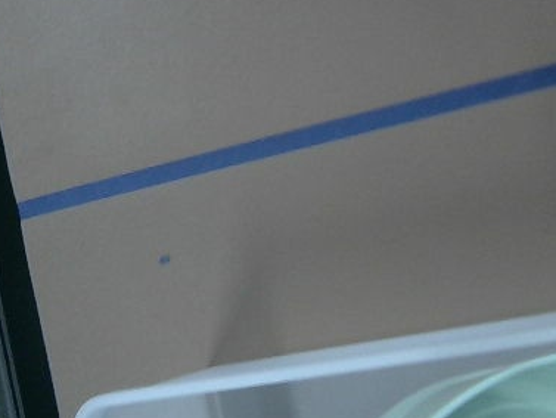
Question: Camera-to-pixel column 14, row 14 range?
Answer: About 0.373 m from the camera.

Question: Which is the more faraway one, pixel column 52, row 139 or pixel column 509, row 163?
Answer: The more distant is pixel column 52, row 139.

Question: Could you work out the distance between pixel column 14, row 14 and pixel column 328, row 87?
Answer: That's roughly 0.180 m.

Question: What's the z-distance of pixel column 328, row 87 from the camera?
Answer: 0.322 m or so.

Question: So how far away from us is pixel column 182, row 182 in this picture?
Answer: Estimated at 0.341 m.

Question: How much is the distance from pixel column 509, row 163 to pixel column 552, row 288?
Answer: Around 0.056 m.

